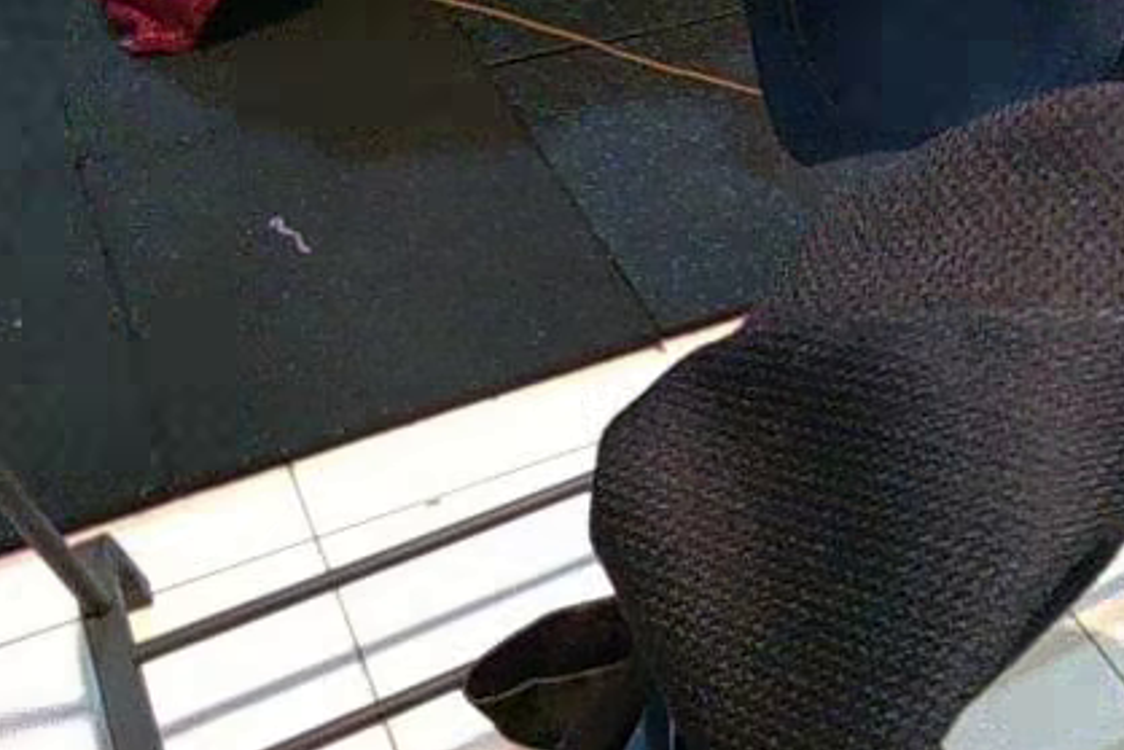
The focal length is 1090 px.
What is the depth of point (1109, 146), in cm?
8.6
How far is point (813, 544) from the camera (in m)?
0.074
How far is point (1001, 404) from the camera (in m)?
0.073
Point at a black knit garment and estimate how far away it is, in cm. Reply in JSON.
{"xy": [861, 498], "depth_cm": 7.3}
